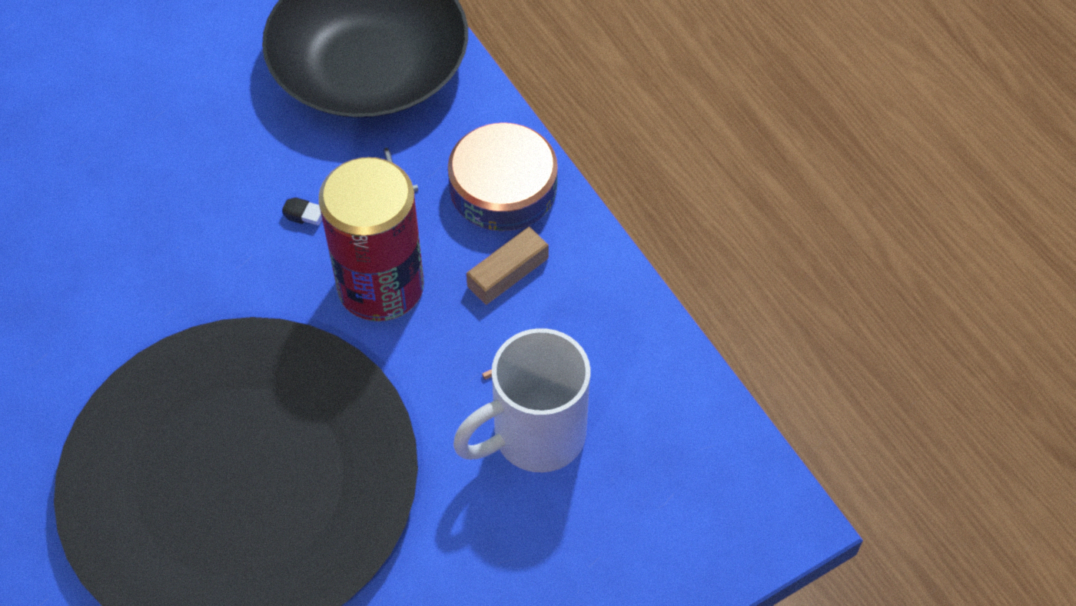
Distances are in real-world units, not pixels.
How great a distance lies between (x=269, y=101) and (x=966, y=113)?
1.201 m

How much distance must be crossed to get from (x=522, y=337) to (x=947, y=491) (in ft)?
3.127

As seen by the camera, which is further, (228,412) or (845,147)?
(845,147)

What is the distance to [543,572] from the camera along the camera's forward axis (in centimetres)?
102.3

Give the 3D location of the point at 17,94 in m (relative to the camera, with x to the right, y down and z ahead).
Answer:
(-0.429, -0.171, 1.241)

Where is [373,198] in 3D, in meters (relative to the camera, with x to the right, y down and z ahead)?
(-0.113, -0.072, 1.037)

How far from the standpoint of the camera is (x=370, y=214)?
102.9 cm

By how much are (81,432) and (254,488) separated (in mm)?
130

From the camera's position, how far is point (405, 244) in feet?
3.471

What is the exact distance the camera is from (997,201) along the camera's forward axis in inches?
79.95

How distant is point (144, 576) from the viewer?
101.0cm

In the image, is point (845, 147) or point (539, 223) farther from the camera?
point (845, 147)

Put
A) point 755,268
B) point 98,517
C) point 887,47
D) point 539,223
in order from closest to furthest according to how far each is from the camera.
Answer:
point 98,517 < point 539,223 < point 755,268 < point 887,47

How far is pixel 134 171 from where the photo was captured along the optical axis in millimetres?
1200

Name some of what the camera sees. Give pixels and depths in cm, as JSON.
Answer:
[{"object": "plate", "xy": [237, 471], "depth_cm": 105.8}, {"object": "mug", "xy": [536, 385], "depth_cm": 108.4}]

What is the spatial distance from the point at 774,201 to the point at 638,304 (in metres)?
0.936

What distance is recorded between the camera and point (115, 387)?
1.080 m

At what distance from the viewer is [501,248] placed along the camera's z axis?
113.6 cm
